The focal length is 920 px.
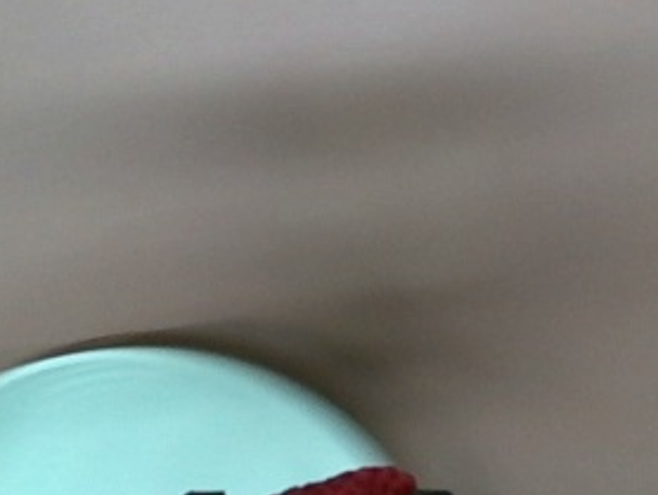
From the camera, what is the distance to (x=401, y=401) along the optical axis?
333 millimetres

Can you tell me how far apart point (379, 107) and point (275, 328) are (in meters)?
0.09

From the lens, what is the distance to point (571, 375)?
32.8cm

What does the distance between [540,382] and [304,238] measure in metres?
0.10

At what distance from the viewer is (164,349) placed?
0.31 meters

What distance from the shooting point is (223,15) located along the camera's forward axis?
29.3 cm

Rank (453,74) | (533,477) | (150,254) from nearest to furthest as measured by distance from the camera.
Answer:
1. (453,74)
2. (150,254)
3. (533,477)

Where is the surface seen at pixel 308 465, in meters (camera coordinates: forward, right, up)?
(0.332, -0.007, -0.077)

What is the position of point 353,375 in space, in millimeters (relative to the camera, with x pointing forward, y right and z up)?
(330, 9, -45)

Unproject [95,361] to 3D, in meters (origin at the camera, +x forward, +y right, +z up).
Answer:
(0.313, -0.078, -0.038)

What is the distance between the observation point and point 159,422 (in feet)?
1.09

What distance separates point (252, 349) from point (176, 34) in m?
0.11

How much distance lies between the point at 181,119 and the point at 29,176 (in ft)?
0.18

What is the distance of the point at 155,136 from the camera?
1.005ft

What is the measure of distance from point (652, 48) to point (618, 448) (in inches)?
5.74

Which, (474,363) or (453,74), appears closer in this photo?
(453,74)

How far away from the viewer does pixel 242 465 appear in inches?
13.24

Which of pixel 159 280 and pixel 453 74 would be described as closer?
pixel 453 74

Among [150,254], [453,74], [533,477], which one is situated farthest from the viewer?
[533,477]

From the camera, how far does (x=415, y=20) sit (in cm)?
29.2

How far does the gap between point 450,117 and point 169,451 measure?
6.12 inches

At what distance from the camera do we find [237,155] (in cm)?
30.7
